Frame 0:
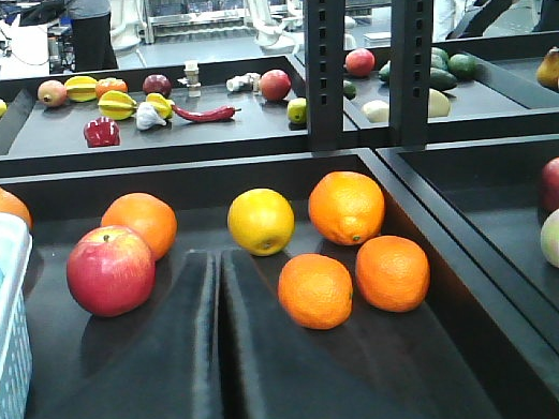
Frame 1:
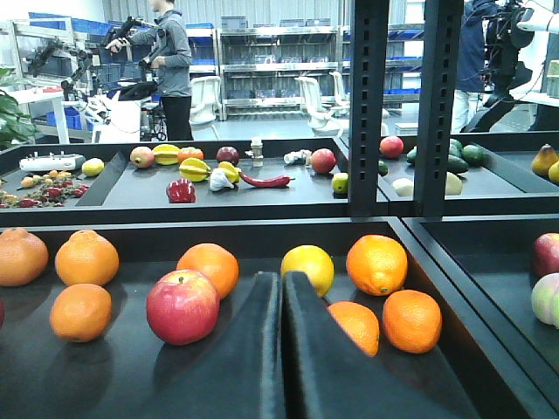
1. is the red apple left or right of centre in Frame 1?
left
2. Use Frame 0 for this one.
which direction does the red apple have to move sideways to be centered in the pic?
right
